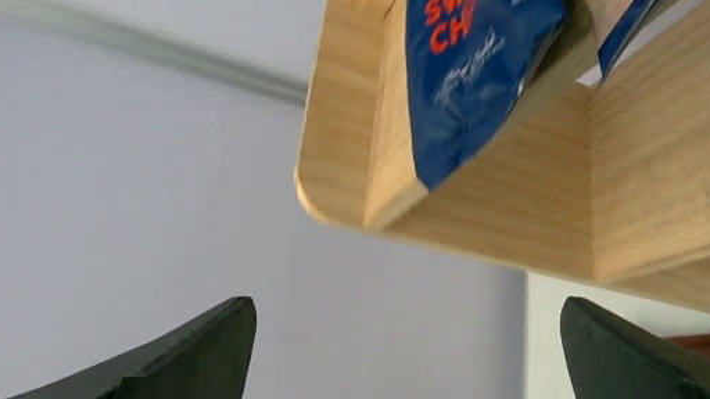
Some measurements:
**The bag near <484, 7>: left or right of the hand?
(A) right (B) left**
A

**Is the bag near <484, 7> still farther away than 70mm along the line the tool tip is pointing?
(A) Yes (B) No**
A

